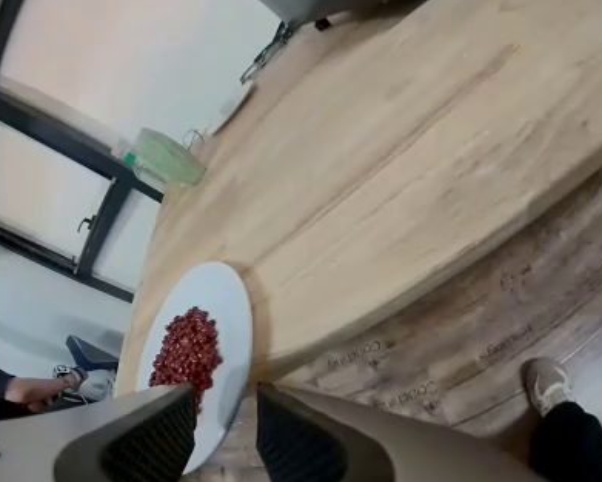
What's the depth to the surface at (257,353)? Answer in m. 0.110
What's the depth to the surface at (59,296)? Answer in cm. 94.3
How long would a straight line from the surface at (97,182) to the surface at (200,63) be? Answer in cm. 73.0
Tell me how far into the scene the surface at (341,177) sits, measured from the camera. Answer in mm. 141
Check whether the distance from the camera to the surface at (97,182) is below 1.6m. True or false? true
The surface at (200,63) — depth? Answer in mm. 735
